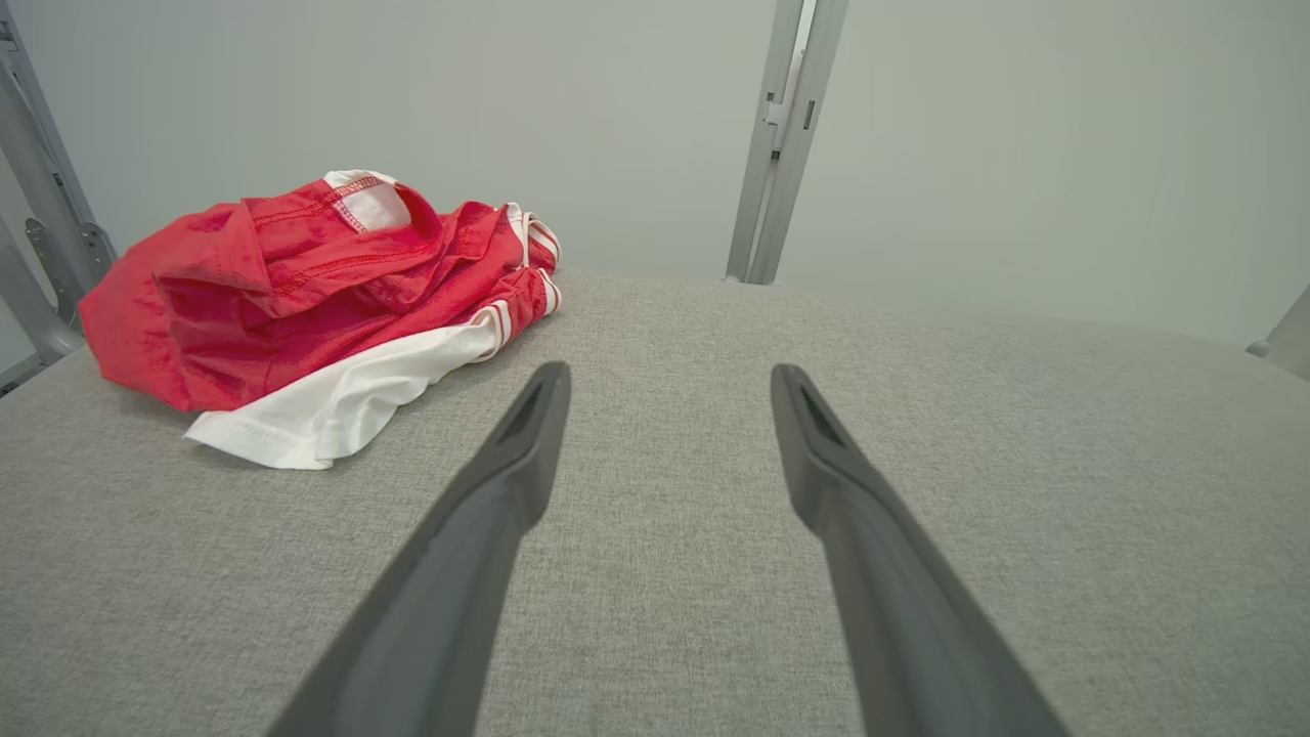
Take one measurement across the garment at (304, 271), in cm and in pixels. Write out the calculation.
Real size ≈ 13.4 cm
Edge pixels: (254, 198), (399, 407)
Size in the image = √((399 - 254)² + (407 - 198)²) = 254 px
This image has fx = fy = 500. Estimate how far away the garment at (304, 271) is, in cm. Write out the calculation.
Distance = focal length · real size / size in the image = 500 · 13.4 / 254 = 26.4 cm
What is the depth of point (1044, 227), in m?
0.73
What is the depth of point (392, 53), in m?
0.62
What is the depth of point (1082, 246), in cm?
74.4
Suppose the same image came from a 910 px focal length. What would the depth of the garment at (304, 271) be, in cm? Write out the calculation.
Distance = focal length · real size / size in the image = 910 · 13.4 / 254 = 48.0 cm
